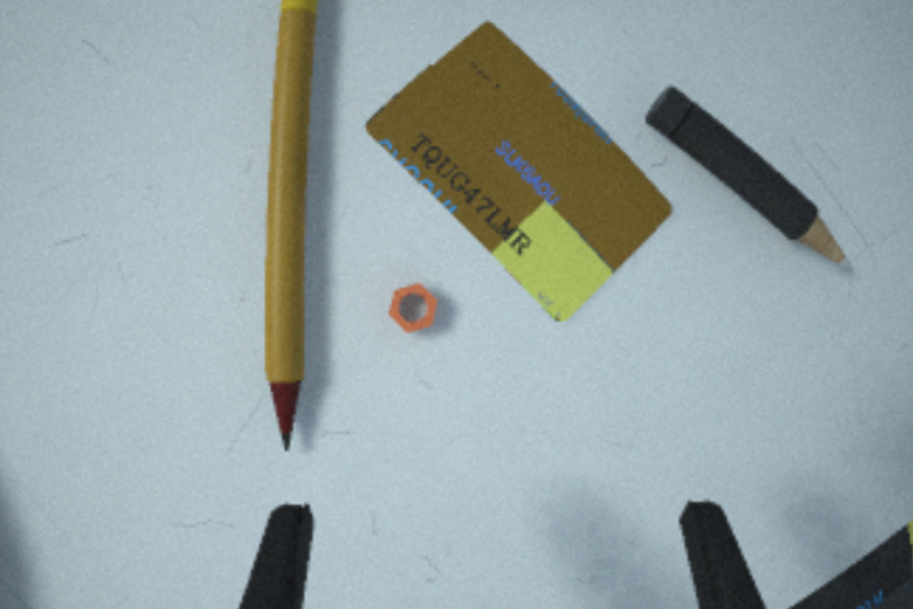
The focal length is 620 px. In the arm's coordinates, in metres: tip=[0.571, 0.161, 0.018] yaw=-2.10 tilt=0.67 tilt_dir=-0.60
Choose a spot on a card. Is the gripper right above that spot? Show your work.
Card: at (522, 167)
Where the gripper would land if it went straight down: (467, 433)
Offset right in the picture ≈ 0.017 m
Offset up in the picture ≈ 0.080 m
Picture right, in the arm's axes = (cos(yaw), sin(yaw)) = (cos(-2.10), sin(-2.10)) = (-0.505, -0.863)
Picture up, in the arm's axes = (-sin(yaw), cos(yaw)) = (0.863, -0.505)
Move = offset right × picture right + offset up × picture up = 0.017 × (-0.505, -0.863) + 0.080 × (0.863, -0.505) = (0.060, -0.055) m
Target = tip + move = (0.571, 0.161) + (0.060, -0.055) = (0.631, 0.106) m
Length of the move = √(0.060² + (-0.055)²) = 0.081 m
Lined up (within 0.02 m)? 0.081 ≥ 0.02, so no
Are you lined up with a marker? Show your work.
Marker: at (288, 198)
Where the gripper would land if it went straight down: (467, 433)
Offset right in the picture ≈ -0.052 m
Offset up in the picture ≈ 0.069 m
Picture right, in the arm's axes = (cos(yaw), sin(yaw)) = (cos(-2.10), sin(-2.10)) = (-0.505, -0.863)
Picture up, in the arm's axes = (-sin(yaw), cos(yaw)) = (0.863, -0.505)
Move = offset right × picture right + offset up × picture up = -0.052 × (-0.505, -0.863) + 0.069 × (0.863, -0.505) = (0.086, 0.010) m
Target = tip + move = (0.571, 0.161) + (0.086, 0.010) = (0.657, 0.171) m
Length of the move = √(0.086² + 0.010²) = 0.087 m
Lined up (within 0.02 m)? 0.087 ≥ 0.02, so no
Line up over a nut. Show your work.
Nut: at (395, 308)
Where the gripper would land if it went straight down: (467, 433)
Offset right in the picture ≈ -0.022 m
Offset up in the picture ≈ 0.037 m
Picture right, in the arm's axes = (cos(yaw), sin(yaw)) = (cos(-2.10), sin(-2.10)) = (-0.505, -0.863)
Picture up, in the arm's axes = (-sin(yaw), cos(yaw)) = (0.863, -0.505)
Move = offset right × picture right + offset up × picture up = -0.022 × (-0.505, -0.863) + 0.037 × (0.863, -0.505) = (0.043, 0.000) m
Target = tip + move = (0.571, 0.161) + (0.043, 0.000) = (0.614, 0.161) m
Length of the move = √(0.043² + 0.000²) = 0.043 m
Lined up already (within 0.02 m)? 0.043 ≥ 0.02, so no
